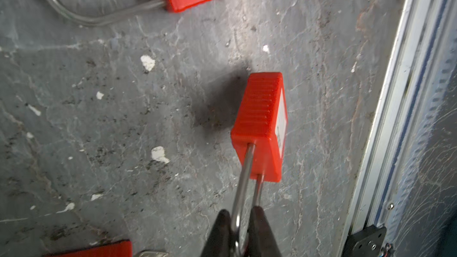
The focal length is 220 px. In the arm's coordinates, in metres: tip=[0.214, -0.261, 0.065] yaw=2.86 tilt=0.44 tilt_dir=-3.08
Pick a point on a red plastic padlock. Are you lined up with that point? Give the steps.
Red plastic padlock: pixel (261, 119)
Where the gripper would land: (203, 155)
Gap right in the picture ~ 0.019 m
Gap up in the picture ~ 0.037 m
Picture right, in the arm's axes = (cos(yaw), sin(yaw)) = (cos(2.86), sin(2.86)) = (-0.961, 0.278)
Picture up, in the arm's axes = (-sin(yaw), cos(yaw)) = (-0.278, -0.961)
Move = gap right * picture right + gap up * picture up = 0.019 * (-0.961, 0.278) + 0.037 * (-0.278, -0.961) = (-0.029, -0.030) m
Target = tip + move = (0.214, -0.261) + (-0.029, -0.030) = (0.185, -0.291) m
Length of the move = sqrt((-0.029)**2 + (-0.030)**2) = 0.042 m
Lined up (within 0.02 m)? 0.042 >= 0.02, so no
